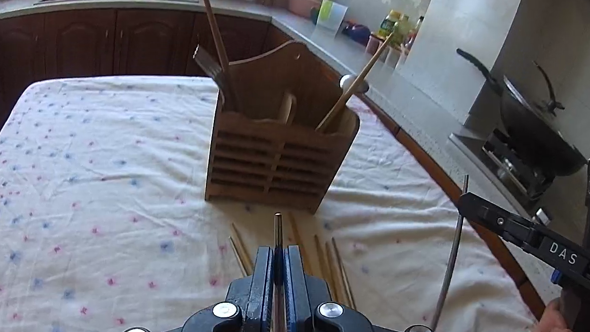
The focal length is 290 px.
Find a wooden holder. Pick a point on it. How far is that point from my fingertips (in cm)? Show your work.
Where the fingertips would meet: at (273, 256), depth ≈ 13.1 cm
Wooden holder: at (269, 161), depth ≈ 30.4 cm
Ahead = object depth - fingertip depth = 30.4 - 13.1 = 17.3 cm
Right of the fingertips ≈ -0.5 cm
Down from the fingertips ≈ -5.5 cm
Total distance = sqrt(ahead^2 + right^2 + down^2) = sqrt(17.3^2 + (-0.5)^2 + (-5.5)^2) = 18.2 cm
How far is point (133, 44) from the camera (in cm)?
107.4
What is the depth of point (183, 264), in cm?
25.9
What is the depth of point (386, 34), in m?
1.18
